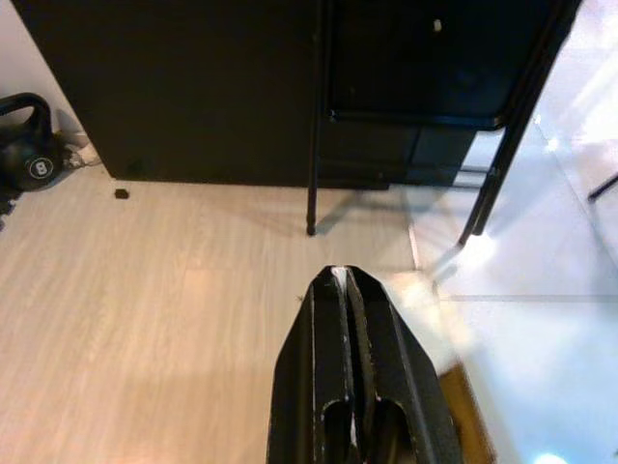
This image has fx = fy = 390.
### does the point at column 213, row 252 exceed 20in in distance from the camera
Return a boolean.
true

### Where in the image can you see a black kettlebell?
column 30, row 145

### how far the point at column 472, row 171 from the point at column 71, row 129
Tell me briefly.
About 39.0in apart.

